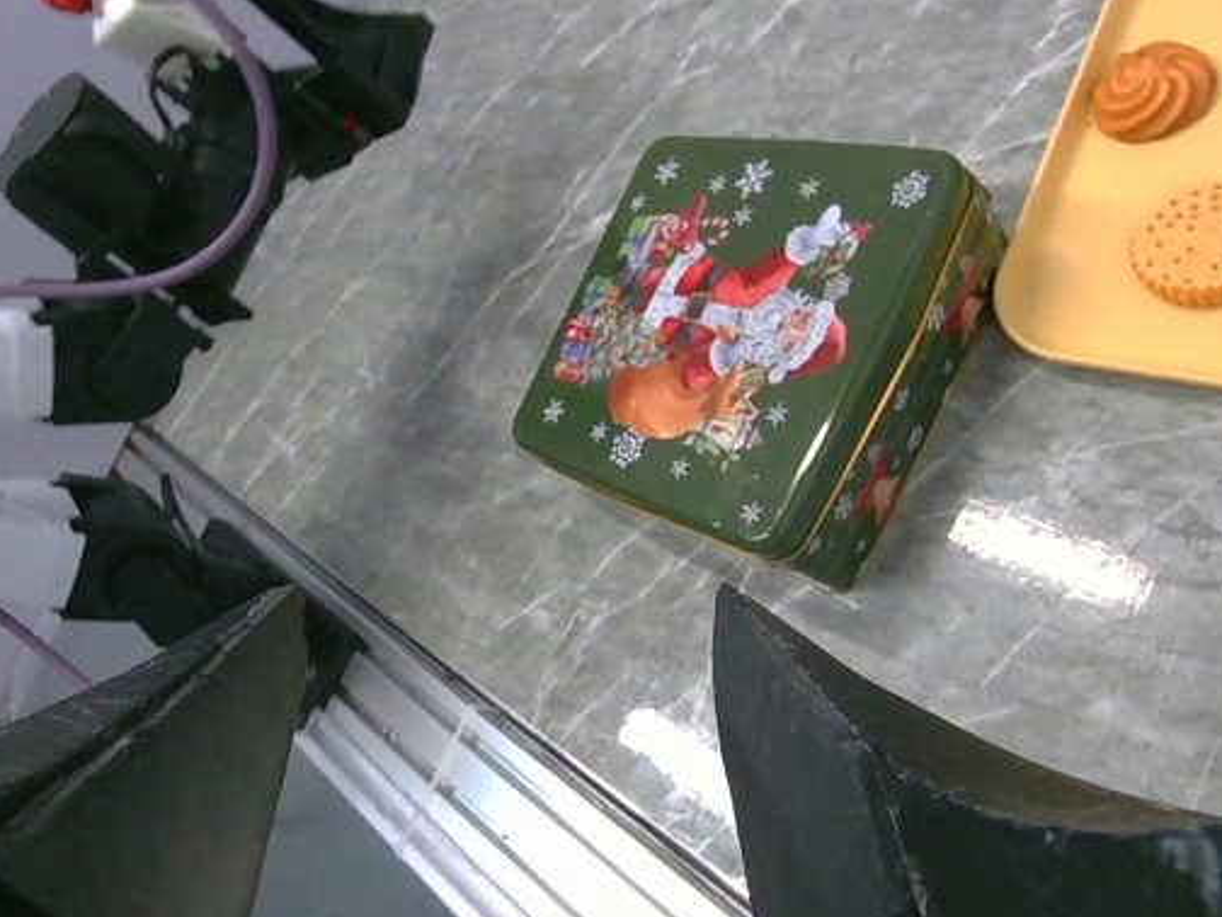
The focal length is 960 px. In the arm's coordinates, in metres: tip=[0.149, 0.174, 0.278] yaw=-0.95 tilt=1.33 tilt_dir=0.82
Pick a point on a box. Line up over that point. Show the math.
Box: pixel (762, 355)
Where the gripper would land: (999, 764)
Offset right in the picture ≈ -0.045 m
Offset up in the picture ≈ 0.156 m
Picture right, in the arm's axes = (cos(yaw), sin(yaw)) = (cos(-0.95), sin(-0.95)) = (0.582, -0.813)
Picture up, in the arm's axes = (-sin(yaw), cos(yaw)) = (0.813, 0.582)
Move = offset right × picture right + offset up × picture up = -0.045 × (0.582, -0.813) + 0.156 × (0.813, 0.582) = (0.101, 0.127) m
Goal = tip + move = (0.149, 0.174) + (0.101, 0.127) = (0.250, 0.301) m
Distance to move = √(0.101² + 0.127²) = 0.162 m
Lined up to begin with (within 0.02 m)? 0.162 ≥ 0.02, so no
